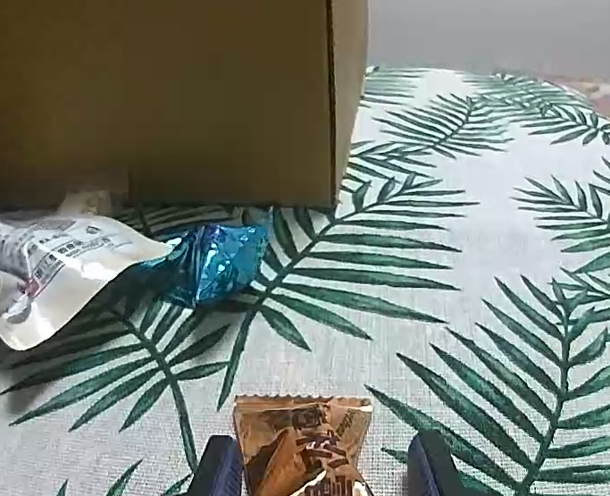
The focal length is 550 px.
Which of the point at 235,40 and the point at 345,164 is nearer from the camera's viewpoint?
the point at 235,40

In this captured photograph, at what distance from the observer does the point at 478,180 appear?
0.248 meters

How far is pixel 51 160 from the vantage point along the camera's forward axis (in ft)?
0.757

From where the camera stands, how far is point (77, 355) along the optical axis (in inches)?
6.43

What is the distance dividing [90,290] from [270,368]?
5.9 centimetres

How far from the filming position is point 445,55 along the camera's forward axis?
6.429 feet

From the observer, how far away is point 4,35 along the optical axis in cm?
19.5

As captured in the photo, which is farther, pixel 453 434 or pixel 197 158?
pixel 197 158

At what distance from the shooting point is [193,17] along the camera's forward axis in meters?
0.187

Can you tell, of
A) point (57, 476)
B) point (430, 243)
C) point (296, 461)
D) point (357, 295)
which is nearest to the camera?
point (296, 461)

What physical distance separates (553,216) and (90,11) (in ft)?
0.674

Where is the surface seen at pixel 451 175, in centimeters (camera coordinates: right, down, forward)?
(6.9, -3.5, 25.3)

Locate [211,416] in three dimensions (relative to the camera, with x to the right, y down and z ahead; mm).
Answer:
(-25, 45, 141)

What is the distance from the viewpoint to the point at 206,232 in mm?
165

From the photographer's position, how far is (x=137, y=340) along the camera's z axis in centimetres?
16.8

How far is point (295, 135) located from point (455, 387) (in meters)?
0.115

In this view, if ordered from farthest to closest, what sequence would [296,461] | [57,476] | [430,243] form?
[430,243]
[57,476]
[296,461]

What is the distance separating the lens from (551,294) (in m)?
0.176

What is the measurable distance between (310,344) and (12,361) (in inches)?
3.91

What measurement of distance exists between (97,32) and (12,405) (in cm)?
14.0

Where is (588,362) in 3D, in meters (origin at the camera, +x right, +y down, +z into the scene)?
(0.086, 0.033, 0.148)

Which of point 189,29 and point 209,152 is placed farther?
point 209,152

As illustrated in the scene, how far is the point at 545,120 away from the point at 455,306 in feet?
0.673
